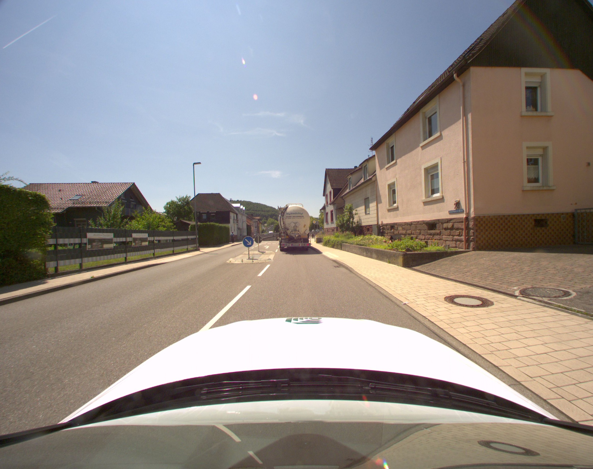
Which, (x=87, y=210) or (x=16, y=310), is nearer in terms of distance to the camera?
(x=16, y=310)

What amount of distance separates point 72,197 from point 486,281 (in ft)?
133

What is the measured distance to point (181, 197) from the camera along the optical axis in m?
36.0

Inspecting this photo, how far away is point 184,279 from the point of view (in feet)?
24.9

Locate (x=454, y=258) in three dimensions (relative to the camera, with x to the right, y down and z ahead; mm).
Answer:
(5551, 892, 8015)

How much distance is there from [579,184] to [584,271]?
6.87 m

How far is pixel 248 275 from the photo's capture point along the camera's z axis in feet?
26.4

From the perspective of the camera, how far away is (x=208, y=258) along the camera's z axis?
1434cm

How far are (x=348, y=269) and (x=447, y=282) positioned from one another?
3679 millimetres

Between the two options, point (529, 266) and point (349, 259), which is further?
point (349, 259)

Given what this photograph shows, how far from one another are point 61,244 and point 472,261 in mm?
14384

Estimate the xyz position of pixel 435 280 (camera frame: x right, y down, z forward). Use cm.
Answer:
(368, 126, 605)

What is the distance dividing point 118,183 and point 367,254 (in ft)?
118

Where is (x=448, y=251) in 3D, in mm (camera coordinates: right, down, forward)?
(5669, 674, 8523)

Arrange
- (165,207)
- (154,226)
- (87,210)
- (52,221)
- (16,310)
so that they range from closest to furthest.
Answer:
(16,310)
(52,221)
(154,226)
(87,210)
(165,207)

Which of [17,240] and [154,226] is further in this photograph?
[154,226]

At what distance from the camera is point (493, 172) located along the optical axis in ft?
28.2

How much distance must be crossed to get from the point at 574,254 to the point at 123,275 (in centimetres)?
1468

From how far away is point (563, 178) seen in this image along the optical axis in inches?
346

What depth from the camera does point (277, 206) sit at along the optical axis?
16.6 meters

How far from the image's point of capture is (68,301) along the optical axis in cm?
521

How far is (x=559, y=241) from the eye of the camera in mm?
8774

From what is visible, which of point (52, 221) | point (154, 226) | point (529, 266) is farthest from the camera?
point (154, 226)
